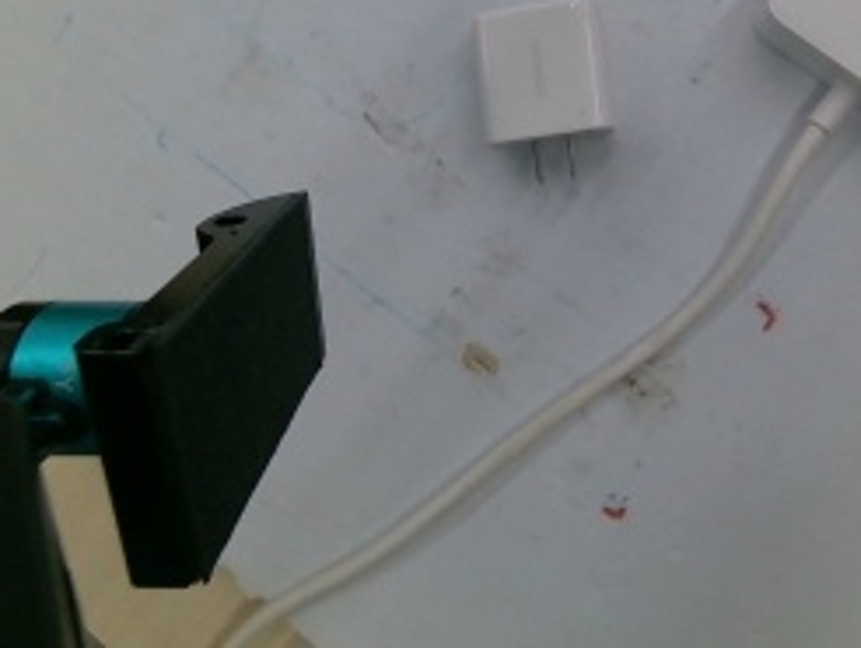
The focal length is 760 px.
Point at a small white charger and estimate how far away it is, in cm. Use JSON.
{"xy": [547, 71], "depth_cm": 27.5}
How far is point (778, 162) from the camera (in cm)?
28.8
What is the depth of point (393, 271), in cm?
31.0
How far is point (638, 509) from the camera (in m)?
0.30
